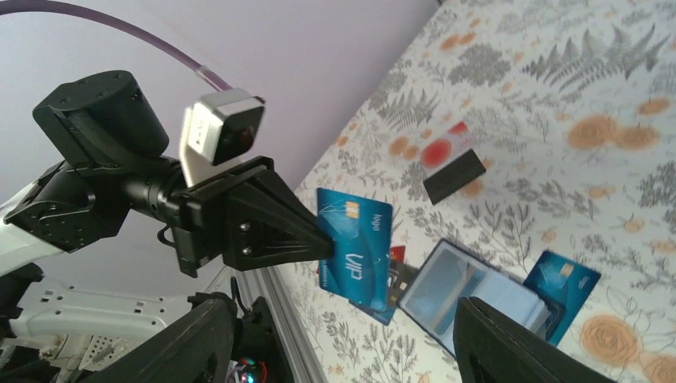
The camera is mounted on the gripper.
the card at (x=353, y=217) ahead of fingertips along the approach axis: 0.12 meters
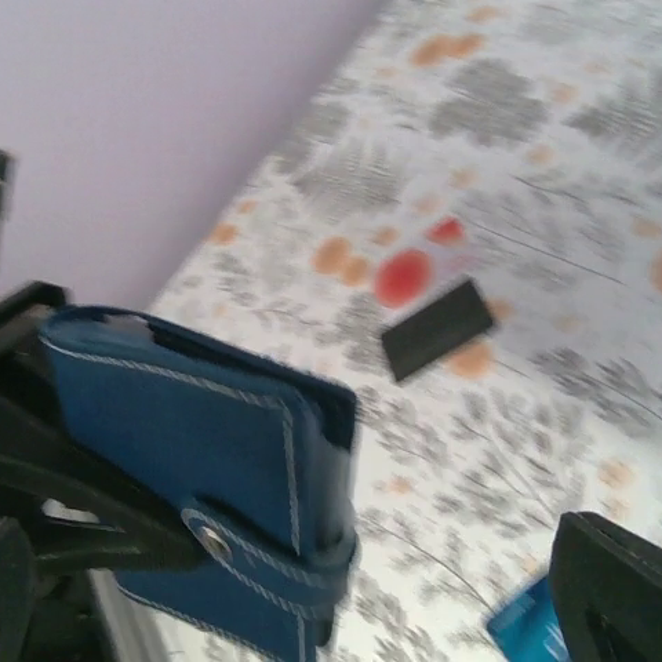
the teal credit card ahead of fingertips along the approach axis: 0.15 meters
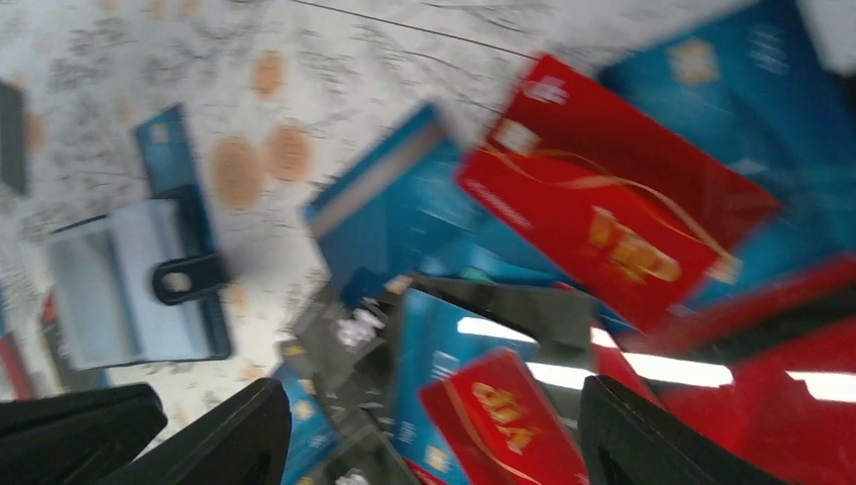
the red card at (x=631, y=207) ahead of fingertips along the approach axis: 0.06 meters
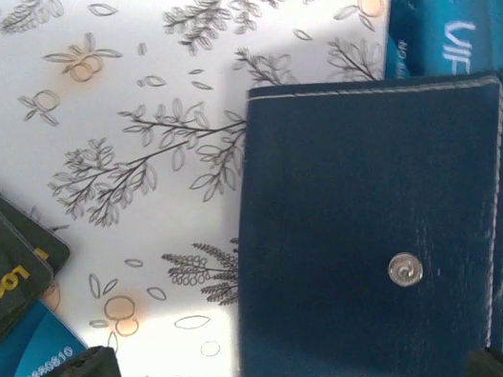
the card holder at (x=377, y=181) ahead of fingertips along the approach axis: 0.03 meters
